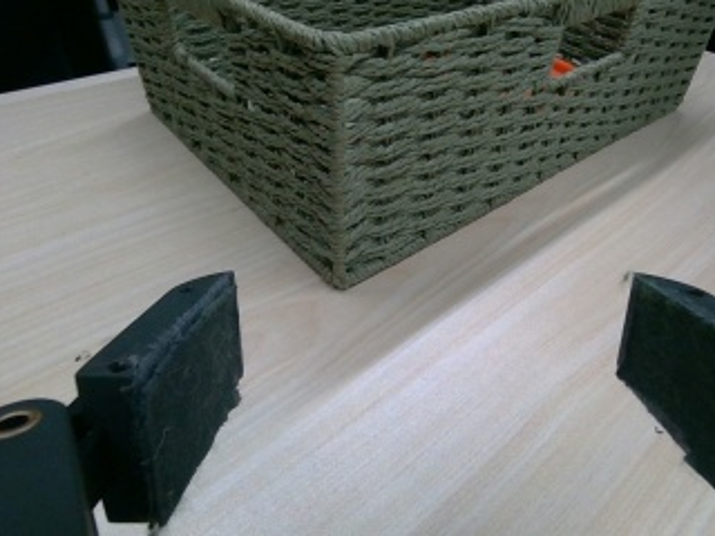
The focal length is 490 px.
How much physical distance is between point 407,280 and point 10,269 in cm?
20.4

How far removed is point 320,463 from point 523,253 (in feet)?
0.527

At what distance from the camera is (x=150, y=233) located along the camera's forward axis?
279mm

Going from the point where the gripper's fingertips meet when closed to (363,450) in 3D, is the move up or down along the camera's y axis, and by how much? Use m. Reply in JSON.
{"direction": "down", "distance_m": 0.062}

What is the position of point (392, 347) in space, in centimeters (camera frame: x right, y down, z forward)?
(1.6, 3.6, 22.2)

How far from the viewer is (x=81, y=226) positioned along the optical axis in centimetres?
28.3

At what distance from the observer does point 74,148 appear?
346mm

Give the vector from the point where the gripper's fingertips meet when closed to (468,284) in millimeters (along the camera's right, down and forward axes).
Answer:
(41, 1, 139)

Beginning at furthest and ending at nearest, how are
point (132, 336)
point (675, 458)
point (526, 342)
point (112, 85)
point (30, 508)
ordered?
point (112, 85) > point (526, 342) > point (675, 458) > point (132, 336) > point (30, 508)

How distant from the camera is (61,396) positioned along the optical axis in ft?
0.668

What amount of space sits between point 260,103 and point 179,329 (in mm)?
177

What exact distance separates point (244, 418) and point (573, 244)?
202 mm

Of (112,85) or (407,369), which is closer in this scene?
(407,369)

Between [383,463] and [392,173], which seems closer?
[383,463]

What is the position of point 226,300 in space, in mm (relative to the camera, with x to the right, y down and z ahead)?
(-24, 6, 93)

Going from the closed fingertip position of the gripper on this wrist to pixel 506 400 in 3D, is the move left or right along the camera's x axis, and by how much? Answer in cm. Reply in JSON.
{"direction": "right", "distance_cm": 4.6}

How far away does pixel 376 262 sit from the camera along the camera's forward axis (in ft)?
0.820

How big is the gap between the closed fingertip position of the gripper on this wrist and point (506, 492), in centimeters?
10.3

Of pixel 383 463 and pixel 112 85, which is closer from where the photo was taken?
pixel 383 463

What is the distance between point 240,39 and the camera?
0.222 metres

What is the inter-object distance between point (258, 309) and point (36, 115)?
0.906ft

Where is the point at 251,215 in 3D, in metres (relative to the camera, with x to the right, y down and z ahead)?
(-0.062, -0.031, 0.293)

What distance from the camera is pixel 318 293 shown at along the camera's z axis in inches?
9.71

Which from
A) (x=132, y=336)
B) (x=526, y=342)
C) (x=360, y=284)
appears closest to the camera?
(x=132, y=336)

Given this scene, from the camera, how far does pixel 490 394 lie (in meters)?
0.203

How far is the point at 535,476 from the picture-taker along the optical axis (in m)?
0.177

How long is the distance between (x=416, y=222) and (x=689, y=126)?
29.7cm
